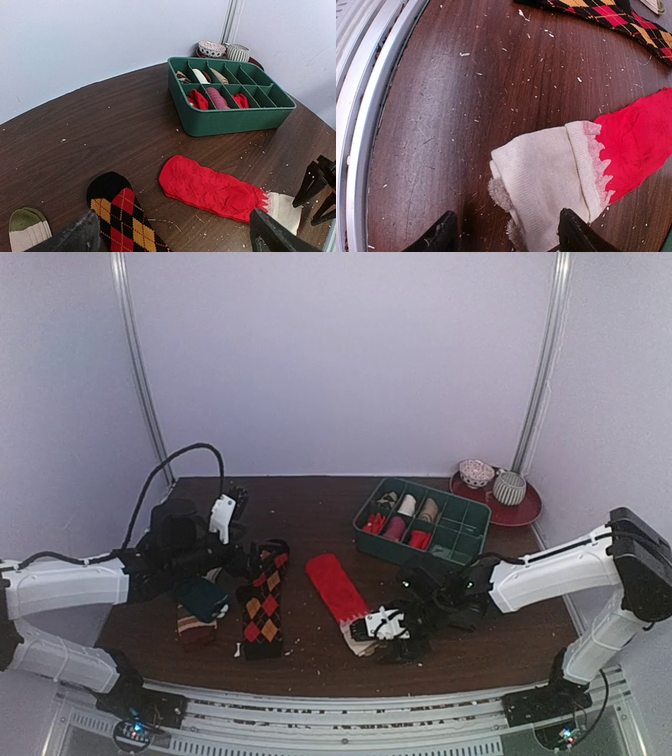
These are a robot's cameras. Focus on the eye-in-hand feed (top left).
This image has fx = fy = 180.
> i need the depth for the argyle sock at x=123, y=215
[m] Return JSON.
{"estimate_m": 0.237}
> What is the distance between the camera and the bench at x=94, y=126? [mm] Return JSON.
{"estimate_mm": 369}
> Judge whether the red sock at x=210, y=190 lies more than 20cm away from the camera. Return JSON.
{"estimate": true}
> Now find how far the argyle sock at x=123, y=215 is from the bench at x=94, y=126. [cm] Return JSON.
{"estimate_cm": 21.5}
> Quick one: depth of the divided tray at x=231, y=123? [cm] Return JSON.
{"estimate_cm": 36.2}
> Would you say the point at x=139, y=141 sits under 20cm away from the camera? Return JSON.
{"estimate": false}
